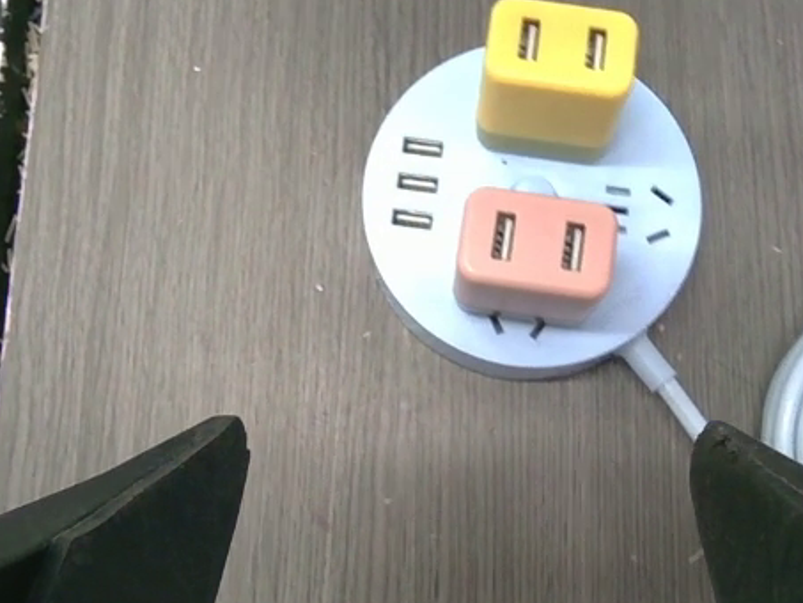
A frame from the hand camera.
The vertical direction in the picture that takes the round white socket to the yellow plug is up.
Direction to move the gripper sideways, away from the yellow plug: left.
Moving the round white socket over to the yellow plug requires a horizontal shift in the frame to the right.
